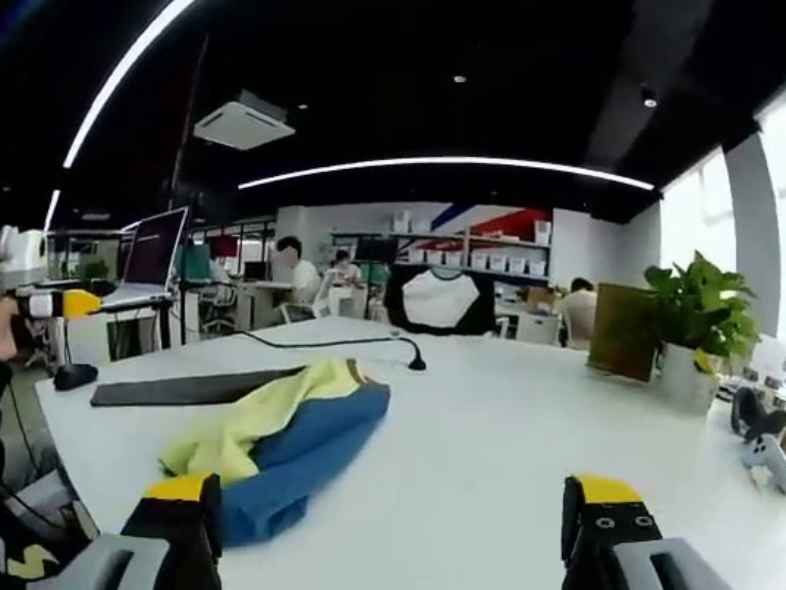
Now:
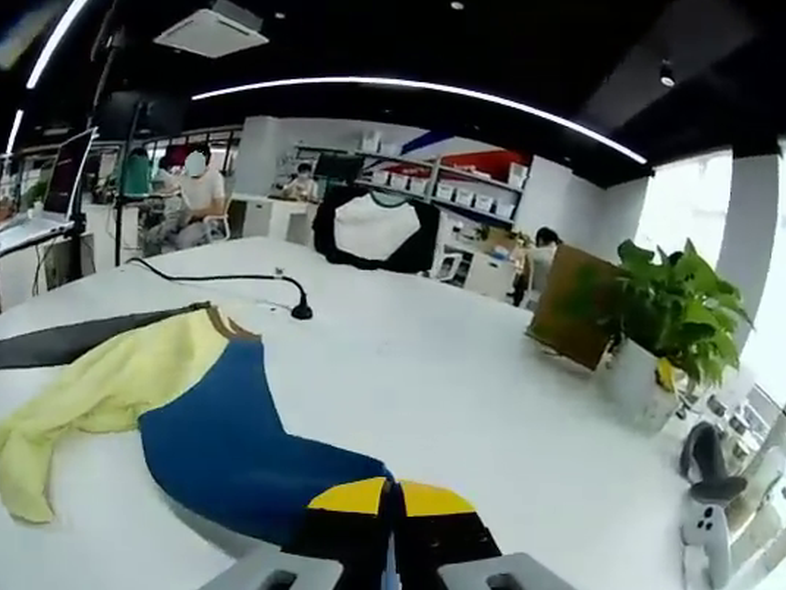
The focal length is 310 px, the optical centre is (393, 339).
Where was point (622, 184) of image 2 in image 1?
[638, 215]
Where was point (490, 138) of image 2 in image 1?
[510, 201]
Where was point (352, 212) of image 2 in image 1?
[417, 287]
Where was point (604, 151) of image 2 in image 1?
[616, 188]
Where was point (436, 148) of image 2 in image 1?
[462, 220]
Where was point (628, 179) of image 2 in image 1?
[642, 209]
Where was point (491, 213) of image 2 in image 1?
[526, 274]
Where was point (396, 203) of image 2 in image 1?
[454, 275]
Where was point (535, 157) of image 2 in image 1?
[555, 210]
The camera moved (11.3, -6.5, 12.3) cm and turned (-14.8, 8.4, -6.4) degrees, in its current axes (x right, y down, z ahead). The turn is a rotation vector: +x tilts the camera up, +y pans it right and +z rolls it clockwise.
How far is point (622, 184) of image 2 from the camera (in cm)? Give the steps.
Same point in image 1: (638, 215)
Lens distortion: too large to triangulate
Depth by eye ≈ 328.5 cm
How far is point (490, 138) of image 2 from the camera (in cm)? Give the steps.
Same point in image 1: (510, 201)
Lens distortion: too large to triangulate
Depth by eye ≈ 416.0 cm
